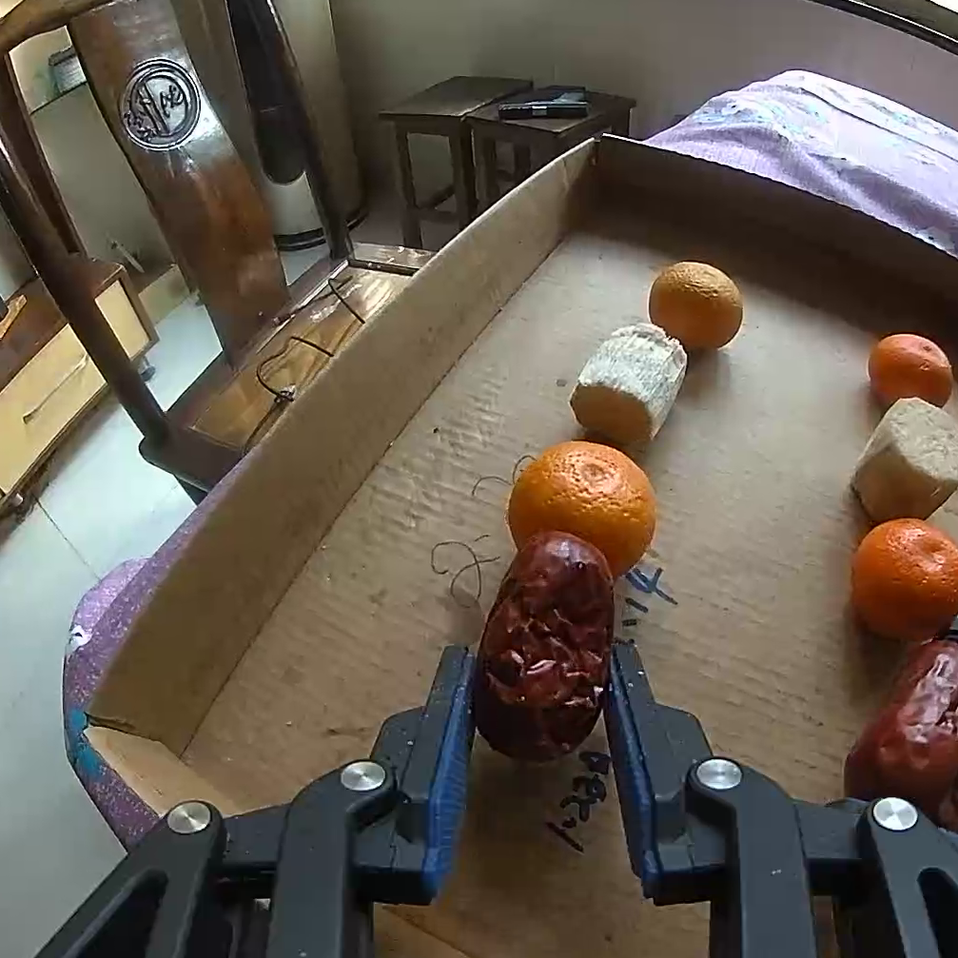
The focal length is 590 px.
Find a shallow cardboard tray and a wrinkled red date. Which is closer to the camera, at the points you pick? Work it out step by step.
Shallow cardboard tray: pixel (391, 364), depth ≈ 16.7 cm
Wrinkled red date: pixel (545, 645), depth ≈ 10.5 cm
Depths: 10.5 < 16.7
Closer: wrinkled red date
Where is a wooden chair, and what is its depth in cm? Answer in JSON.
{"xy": [182, 136], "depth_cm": 42.4}
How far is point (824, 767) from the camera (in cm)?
12.2
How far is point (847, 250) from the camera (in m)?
0.223
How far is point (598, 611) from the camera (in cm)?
11.2
